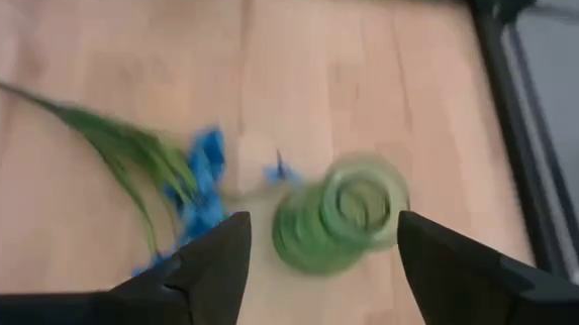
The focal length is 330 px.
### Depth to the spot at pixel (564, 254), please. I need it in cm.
31.5 centimeters.

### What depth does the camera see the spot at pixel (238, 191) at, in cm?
29.3 centimeters.

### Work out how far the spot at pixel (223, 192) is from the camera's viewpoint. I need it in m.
0.290 meters.

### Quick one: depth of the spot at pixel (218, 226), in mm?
92 millimeters.

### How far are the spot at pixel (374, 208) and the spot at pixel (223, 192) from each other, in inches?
6.2 inches.

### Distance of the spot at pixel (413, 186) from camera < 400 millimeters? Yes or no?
Yes.

